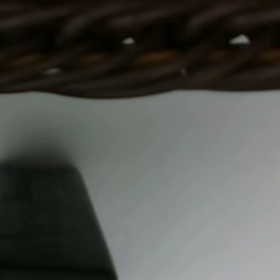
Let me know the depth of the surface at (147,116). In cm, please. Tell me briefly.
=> Along the camera's viewing axis, the surface at (147,116) is 19.6 cm out.
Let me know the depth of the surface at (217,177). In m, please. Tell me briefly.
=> The distance from the camera to the surface at (217,177) is 0.202 m.
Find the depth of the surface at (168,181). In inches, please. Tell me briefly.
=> In this image, the depth of the surface at (168,181) is roughly 7.8 in.
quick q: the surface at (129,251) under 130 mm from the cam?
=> Nope.
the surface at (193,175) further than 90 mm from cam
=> Yep.
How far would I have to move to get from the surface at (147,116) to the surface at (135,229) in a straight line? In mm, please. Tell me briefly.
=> From the surface at (147,116) to the surface at (135,229) it is 36 mm.
